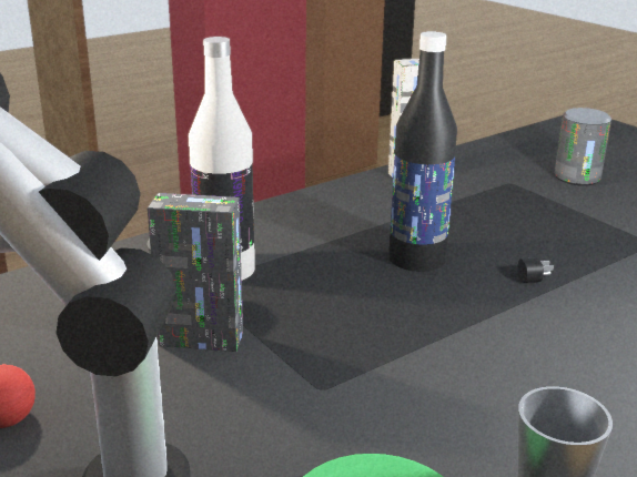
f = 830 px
1. closest to cam between the cup located at (555, 462) and the bottle located at (223, 145)?
cup
2. closest to cam between the charger located at (533, 270) and pixel (231, 17)?
charger located at (533, 270)
3. closest to cam between pixel (426, 154) and pixel (259, 190)?
pixel (426, 154)
4. closest to cam between pixel (485, 169) and pixel (111, 251)?
pixel (111, 251)
